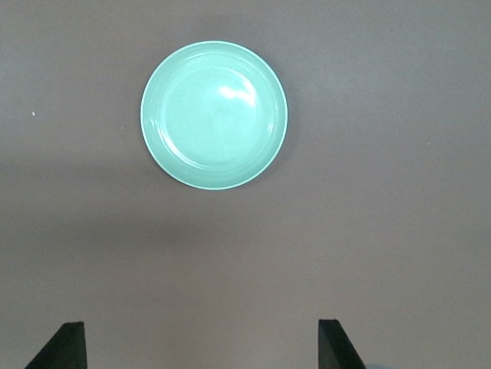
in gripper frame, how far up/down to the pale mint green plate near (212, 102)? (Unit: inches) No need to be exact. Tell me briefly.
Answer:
You'd move 5 in up.
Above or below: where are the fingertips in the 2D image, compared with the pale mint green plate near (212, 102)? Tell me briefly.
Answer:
The fingertips appear below the pale mint green plate near (212, 102) in the 2D image.
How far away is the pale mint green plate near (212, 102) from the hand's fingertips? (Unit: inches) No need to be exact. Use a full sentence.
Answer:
The gap from the gripper tips to the pale mint green plate near (212, 102) is around 17 in.
